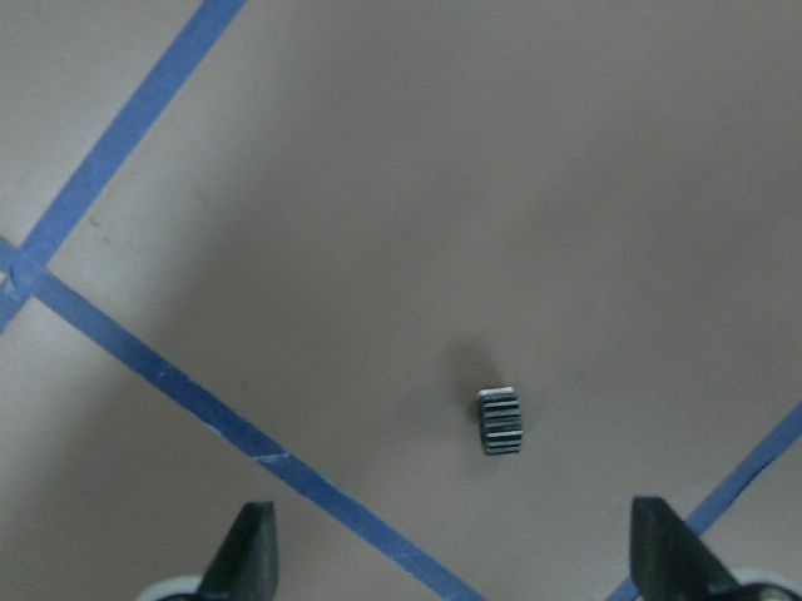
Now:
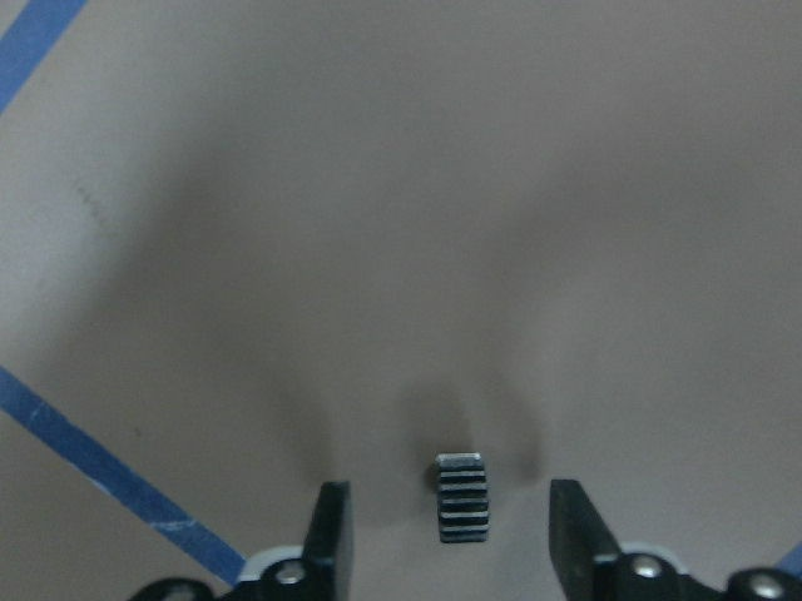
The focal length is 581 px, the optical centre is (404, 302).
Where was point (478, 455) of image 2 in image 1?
[510, 389]
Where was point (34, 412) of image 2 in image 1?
[161, 373]
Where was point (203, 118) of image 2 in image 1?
[291, 137]
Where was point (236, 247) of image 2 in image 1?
[317, 234]
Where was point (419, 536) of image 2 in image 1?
[465, 456]
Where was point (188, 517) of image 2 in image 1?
[283, 450]
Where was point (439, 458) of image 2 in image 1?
[481, 393]
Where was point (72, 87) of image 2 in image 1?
[190, 117]
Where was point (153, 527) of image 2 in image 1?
[255, 460]
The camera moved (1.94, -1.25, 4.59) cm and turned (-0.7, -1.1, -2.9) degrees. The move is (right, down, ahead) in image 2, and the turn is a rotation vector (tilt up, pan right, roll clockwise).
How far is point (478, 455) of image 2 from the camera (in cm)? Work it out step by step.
Same point in image 1: (510, 389)
Lens distortion: small
Corrected for the turn = (510, 389) rotated by (0.7, 1.1, 2.9) degrees = (517, 388)
Disparity in y = 388 - 455 = -67 px
Pixels from centre = 388 - 302 = 86 px
Depth = (focal length × move down - pixels from centre × move ahead) / disparity = (581 × (-1.25) - 86 × 4.59) / (-67) = (-726.25 - 394.74) / (-67) = -1120.99 / (-67) = 16.7 cm
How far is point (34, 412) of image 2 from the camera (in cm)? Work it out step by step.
Same point in image 1: (161, 373)
Lens distortion: small
Corrected for the turn = (161, 373) rotated by (0.7, 1.1, 2.9) degrees = (171, 353)
Disparity in x = 171 - 34 = 137 px
Pixels from centre = 171 - 404 = -233 px
Depth = (focal length × move right - pixels from centre × move ahead) / disparity = (581 × 1.94 - (-233) × 4.59) / 137 = (1127.14 - (-1069.47)) / 137 = 2196.61 / 137 = 16.0 cm
